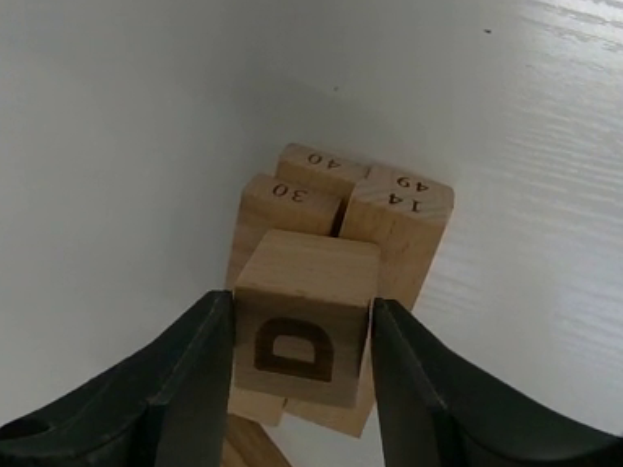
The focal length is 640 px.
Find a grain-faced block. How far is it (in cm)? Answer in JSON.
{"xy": [306, 288], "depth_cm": 13.8}
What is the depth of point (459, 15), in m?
0.161
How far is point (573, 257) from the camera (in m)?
0.181
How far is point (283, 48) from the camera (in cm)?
17.4
